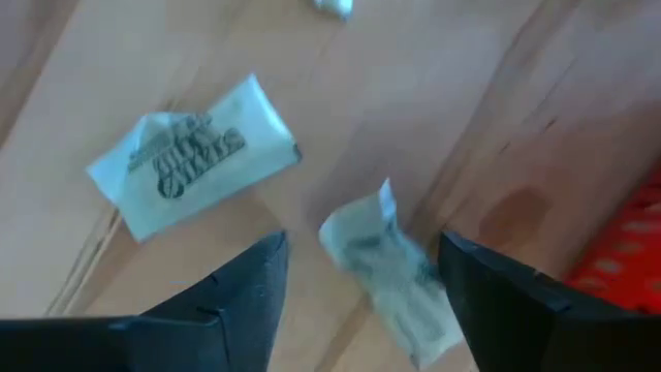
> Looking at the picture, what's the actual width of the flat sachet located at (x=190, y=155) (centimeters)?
roughly 3.2 centimeters
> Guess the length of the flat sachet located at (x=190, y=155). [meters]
roughly 0.059 meters
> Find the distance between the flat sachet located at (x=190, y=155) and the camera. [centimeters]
roughly 10.0 centimeters
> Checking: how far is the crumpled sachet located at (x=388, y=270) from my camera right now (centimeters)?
roughly 10.6 centimeters
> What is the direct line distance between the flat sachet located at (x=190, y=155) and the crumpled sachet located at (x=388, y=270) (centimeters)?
roughly 7.0 centimeters
